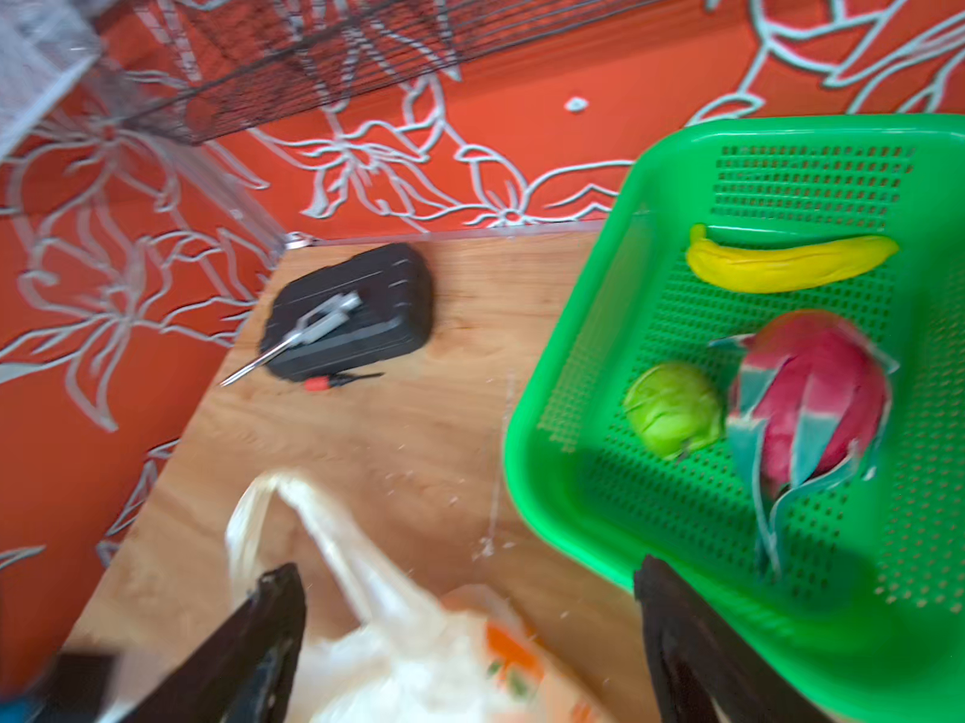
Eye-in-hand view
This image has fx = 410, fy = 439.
Question: How much distance separates the camera from the green fruit at pixel (x=673, y=405), in m? Just the number.
Answer: 0.308

Question: What's the spacing between the jaw tips and the green basket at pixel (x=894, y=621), in m? Just the number.
Answer: 0.279

Question: How far should the end effector advance along its axis to be level with the pink dragon fruit at pixel (x=809, y=400), in m? Just the number.
Answer: 0.152

Question: How far in front of the end effector tip, along its axis, is the yellow banana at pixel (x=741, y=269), in m? Just the number.
Answer: 0.293

Question: How big is the sideways gap from the hand to the pink dragon fruit at pixel (x=809, y=400), and which way, in m? Just the number. Count right as positive.
Answer: 0.216

